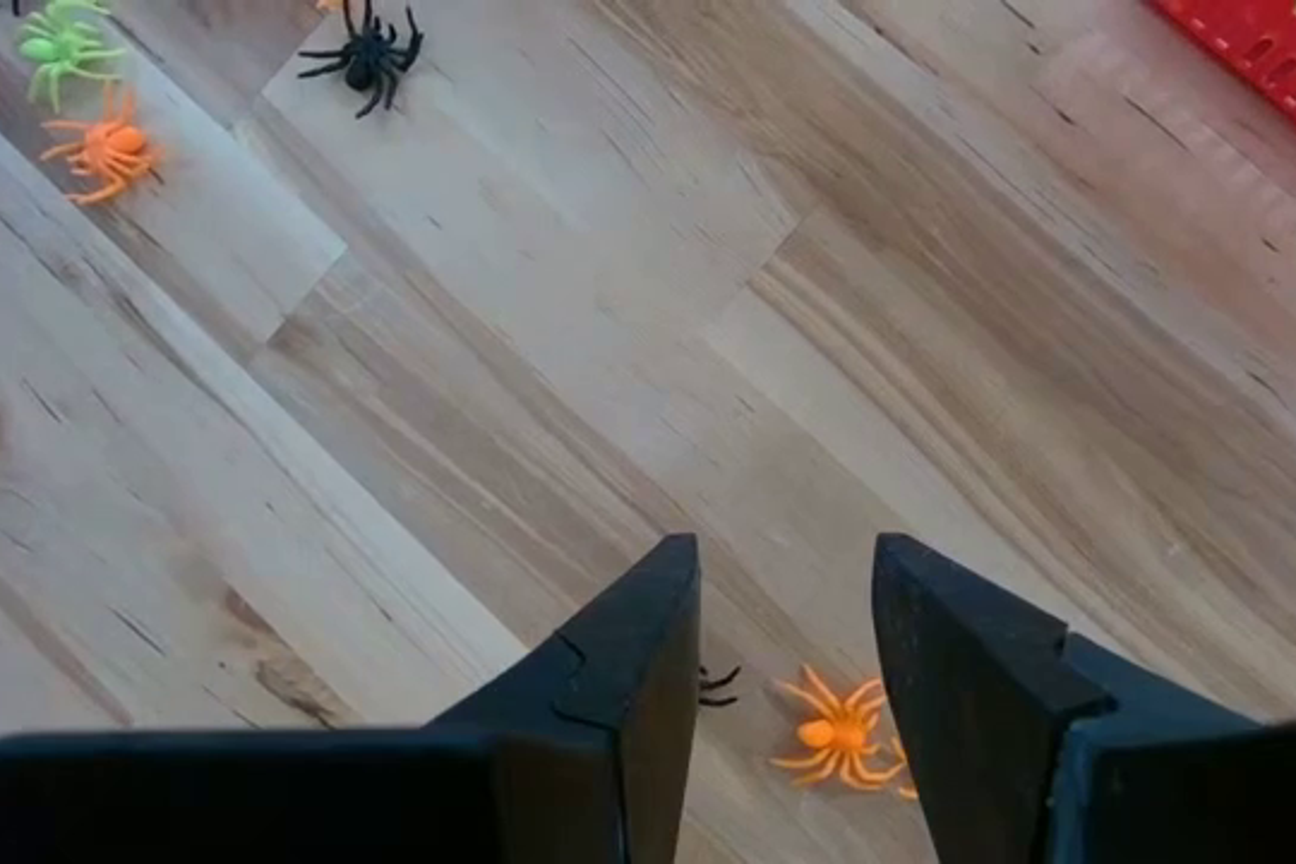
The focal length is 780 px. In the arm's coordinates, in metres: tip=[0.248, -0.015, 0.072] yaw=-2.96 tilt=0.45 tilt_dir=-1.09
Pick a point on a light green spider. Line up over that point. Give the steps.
Light green spider: at (61, 39)
Where the gripper would land: (815, 534)
Gap right in the picture: about -0.210 m
Gap up in the picture: about 0.137 m
Picture right, in the arm's axes = (cos(yaw), sin(yaw)) = (cos(-2.96), sin(-2.96)) = (-0.984, -0.181)
Picture up, in the arm's axes = (-sin(yaw), cos(yaw)) = (0.181, -0.984)
Move = gap right * picture right + gap up * picture up = -0.210 * (-0.984, -0.181) + 0.137 * (0.181, -0.984) = (0.231, -0.097) m
New position = tip + move = (0.248, -0.015) + (0.231, -0.097) = (0.479, -0.112) m
Length of the move = sqrt(0.231^2 + (-0.097)^2) = 0.251 m
Already lined up (within 0.02 m)? 0.251 >= 0.02, so no
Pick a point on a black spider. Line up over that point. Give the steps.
Black spider: at (368, 58)
Where the gripper would land: (815, 534)
Gap right in the picture: about -0.119 m
Gap up in the picture: about 0.127 m
Picture right, in the arm's axes = (cos(yaw), sin(yaw)) = (cos(-2.96), sin(-2.96)) = (-0.984, -0.181)
Picture up, in the arm's axes = (-sin(yaw), cos(yaw)) = (0.181, -0.984)
Move = gap right * picture right + gap up * picture up = -0.119 * (-0.984, -0.181) + 0.127 * (0.181, -0.984) = (0.140, -0.103) m
New position = tip + move = (0.248, -0.015) + (0.140, -0.103) = (0.388, -0.118) m
Length of the move = sqrt(0.140^2 + (-0.103)^2) = 0.174 m
Already lined up (within 0.02 m)? 0.174 >= 0.02, so no
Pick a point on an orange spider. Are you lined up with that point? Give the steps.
Orange spider: at (114, 157)
Where the gripper would land: (815, 534)
Gap right in the picture: about -0.192 m
Gap up in the picture: about 0.102 m
Picture right, in the arm's axes = (cos(yaw), sin(yaw)) = (cos(-2.96), sin(-2.96)) = (-0.984, -0.181)
Picture up, in the arm's axes = (-sin(yaw), cos(yaw)) = (0.181, -0.984)
Move = gap right * picture right + gap up * picture up = -0.192 * (-0.984, -0.181) + 0.102 * (0.181, -0.984) = (0.207, -0.066) m
New position = tip + move = (0.248, -0.015) + (0.207, -0.066) = (0.455, -0.081) m
Length of the move = sqrt(0.207^2 + (-0.066)^2) = 0.217 m
Lined up (within 0.02 m)? 0.217 >= 0.02, so no
